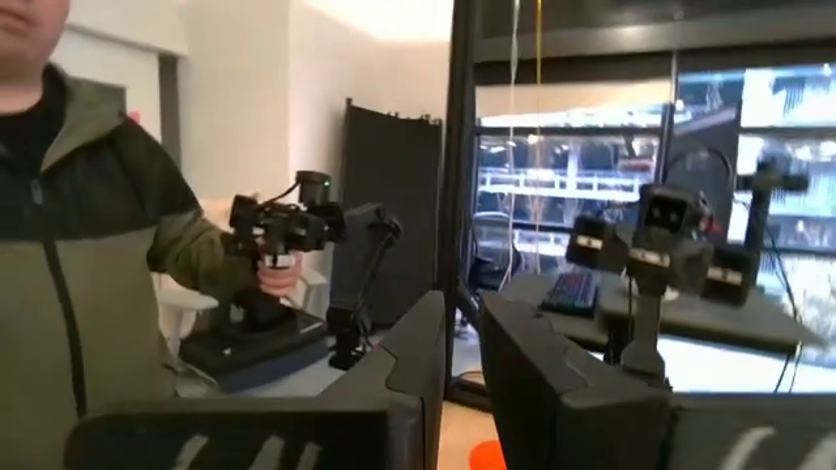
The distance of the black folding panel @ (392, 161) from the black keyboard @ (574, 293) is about 2408 millimetres.
